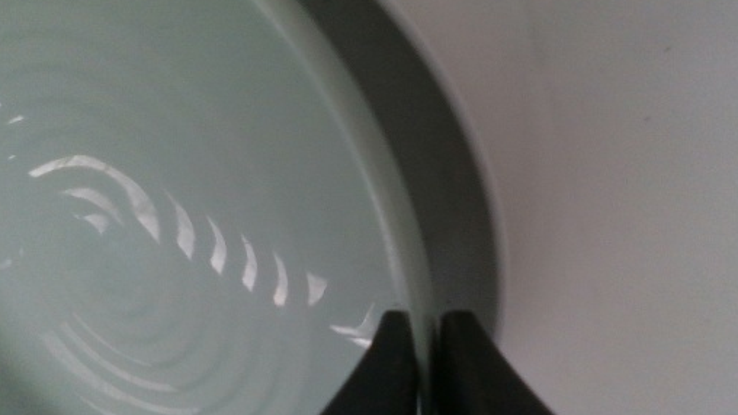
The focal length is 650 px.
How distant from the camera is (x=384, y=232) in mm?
149

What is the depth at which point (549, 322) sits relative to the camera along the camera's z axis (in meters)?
0.166

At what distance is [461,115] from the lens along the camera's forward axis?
0.504ft

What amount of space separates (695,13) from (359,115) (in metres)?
0.075

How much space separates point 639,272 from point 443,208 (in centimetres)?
4.9

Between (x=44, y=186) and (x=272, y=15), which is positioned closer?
(x=272, y=15)

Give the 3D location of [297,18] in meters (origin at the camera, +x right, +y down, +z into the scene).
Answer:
(-0.016, -0.043, 0.148)

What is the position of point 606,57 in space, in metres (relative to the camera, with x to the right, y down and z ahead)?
(0.052, -0.033, 0.144)

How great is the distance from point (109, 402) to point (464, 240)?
0.359 feet

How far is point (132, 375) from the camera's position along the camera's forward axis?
182 millimetres

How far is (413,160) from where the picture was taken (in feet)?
0.527

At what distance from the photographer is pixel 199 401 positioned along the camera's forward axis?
0.583ft

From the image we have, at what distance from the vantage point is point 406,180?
163 millimetres

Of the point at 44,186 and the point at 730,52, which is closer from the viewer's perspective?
the point at 730,52

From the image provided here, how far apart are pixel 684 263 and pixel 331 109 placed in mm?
90

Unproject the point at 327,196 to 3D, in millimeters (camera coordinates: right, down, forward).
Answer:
(-9, -2, 150)

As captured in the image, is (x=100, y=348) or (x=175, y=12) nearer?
(x=175, y=12)

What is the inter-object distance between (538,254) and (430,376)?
2.05 inches

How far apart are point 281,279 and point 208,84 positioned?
0.159ft

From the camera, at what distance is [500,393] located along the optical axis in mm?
88

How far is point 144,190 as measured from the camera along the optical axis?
16.3 centimetres
